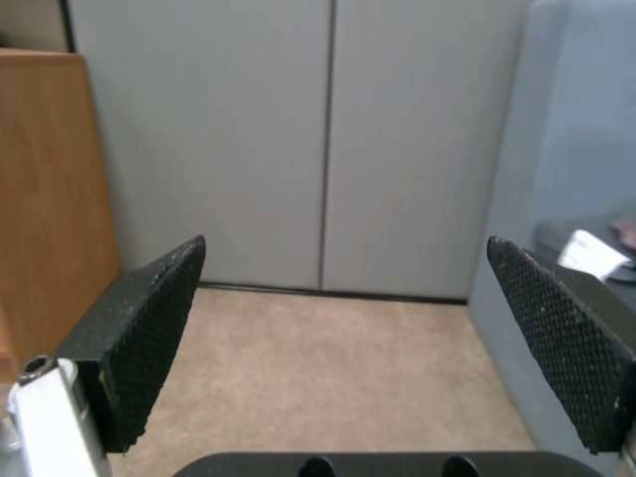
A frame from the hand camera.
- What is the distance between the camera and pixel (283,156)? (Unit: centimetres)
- approx. 78.3 centimetres
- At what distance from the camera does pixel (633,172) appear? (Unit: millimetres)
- approx. 595 millimetres
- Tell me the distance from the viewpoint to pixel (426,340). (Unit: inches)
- approx. 31.1 inches
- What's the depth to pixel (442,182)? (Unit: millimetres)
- approx. 800 millimetres
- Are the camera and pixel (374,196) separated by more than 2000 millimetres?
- no
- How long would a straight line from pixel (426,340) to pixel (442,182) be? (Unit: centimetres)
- approx. 29.6 centimetres
